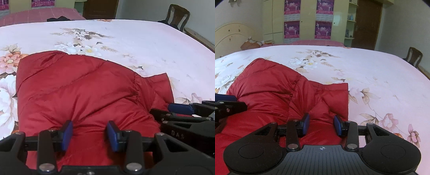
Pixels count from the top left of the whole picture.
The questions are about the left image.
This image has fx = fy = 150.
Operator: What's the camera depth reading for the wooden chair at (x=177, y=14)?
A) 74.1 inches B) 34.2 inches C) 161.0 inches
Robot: A
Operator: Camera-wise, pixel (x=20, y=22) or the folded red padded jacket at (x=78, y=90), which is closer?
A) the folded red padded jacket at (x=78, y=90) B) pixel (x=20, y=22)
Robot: A
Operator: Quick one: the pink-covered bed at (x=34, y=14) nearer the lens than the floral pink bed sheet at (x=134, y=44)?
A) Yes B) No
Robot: B
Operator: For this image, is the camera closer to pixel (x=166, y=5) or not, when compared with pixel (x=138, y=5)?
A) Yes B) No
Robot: A
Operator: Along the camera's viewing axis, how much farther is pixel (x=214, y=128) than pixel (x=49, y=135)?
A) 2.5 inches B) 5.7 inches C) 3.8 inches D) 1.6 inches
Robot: D
